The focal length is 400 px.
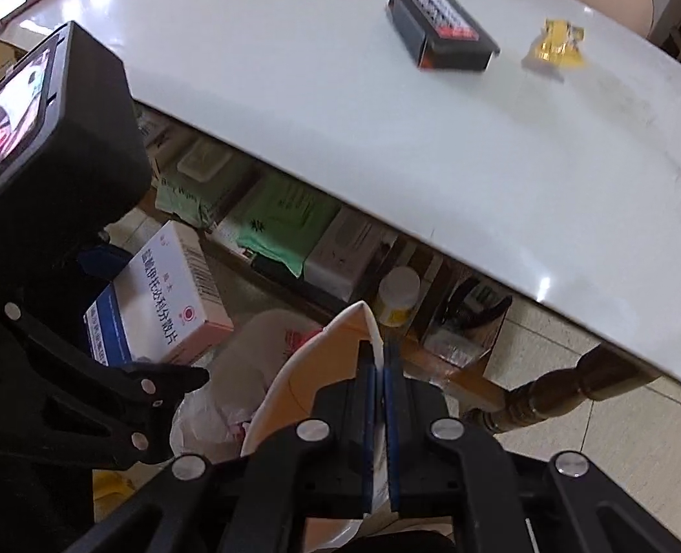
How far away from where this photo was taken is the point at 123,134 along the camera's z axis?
74 millimetres

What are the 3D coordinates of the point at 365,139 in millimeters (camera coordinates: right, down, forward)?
(12, -69, 192)

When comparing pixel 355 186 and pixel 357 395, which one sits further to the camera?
pixel 355 186

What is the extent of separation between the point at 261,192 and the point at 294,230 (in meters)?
0.08

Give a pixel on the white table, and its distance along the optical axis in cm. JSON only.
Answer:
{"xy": [314, 100], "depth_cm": 20.3}

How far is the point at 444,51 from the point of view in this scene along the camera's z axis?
20.5 centimetres

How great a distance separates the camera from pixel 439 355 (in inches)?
19.75

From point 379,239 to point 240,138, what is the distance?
0.33m

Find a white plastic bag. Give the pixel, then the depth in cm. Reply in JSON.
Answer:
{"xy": [256, 358], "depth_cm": 47.3}

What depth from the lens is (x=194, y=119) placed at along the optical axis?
196mm

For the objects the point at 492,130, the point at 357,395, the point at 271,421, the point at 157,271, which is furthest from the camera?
the point at 492,130

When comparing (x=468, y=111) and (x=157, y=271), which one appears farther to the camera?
(x=468, y=111)

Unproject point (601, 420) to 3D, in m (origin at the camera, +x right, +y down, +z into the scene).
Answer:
(0.511, 0.299, 0.633)

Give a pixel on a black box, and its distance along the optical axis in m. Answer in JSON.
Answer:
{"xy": [440, 29], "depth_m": 0.210}

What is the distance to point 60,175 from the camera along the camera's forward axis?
0.210 ft

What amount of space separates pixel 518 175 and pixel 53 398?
0.746ft

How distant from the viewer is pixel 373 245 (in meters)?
0.50

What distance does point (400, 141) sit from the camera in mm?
193

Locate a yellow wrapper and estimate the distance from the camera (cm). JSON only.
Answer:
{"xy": [557, 45], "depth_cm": 22.0}

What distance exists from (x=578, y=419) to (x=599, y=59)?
2.109 ft

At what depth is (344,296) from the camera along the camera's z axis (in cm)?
49.9
